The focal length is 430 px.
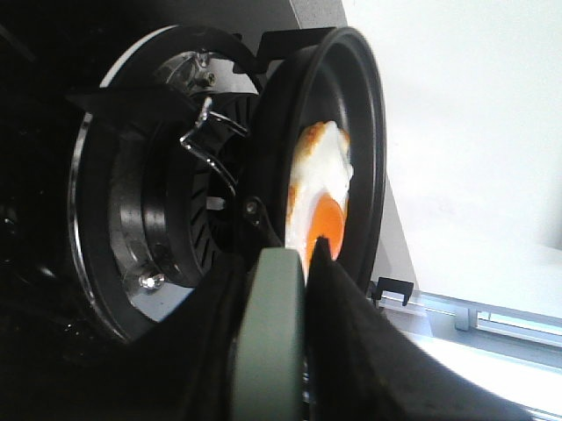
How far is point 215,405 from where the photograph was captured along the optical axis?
0.224ft

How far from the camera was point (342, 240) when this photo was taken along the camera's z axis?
258 millimetres

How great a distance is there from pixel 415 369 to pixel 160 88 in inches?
4.25

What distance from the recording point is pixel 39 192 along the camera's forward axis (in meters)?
0.167

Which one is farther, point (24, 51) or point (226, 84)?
point (226, 84)

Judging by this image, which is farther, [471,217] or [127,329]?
[471,217]

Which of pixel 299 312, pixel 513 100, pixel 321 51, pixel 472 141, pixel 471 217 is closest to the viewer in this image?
pixel 299 312

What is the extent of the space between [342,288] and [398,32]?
1.338 ft

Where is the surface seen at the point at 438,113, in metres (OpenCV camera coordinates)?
(0.192, -0.095, 0.528)

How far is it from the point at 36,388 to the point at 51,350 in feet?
0.050

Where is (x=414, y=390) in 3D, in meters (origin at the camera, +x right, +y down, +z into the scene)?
(0.019, 0.029, 0.063)

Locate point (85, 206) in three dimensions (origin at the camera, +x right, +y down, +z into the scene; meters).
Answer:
(-0.079, 0.006, 0.174)

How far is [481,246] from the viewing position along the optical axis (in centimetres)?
81.0

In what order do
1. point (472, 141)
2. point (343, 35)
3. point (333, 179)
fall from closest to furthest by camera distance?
point (343, 35) < point (333, 179) < point (472, 141)

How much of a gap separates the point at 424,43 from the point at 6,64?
39.5cm

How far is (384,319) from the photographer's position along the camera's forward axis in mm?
85

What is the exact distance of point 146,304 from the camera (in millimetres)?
208

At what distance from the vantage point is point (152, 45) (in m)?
0.189

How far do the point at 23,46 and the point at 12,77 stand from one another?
12mm

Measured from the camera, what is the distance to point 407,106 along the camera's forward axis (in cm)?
53.5

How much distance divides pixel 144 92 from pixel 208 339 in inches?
3.63

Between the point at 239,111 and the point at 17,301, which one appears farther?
the point at 239,111

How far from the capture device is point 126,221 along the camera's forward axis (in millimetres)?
192
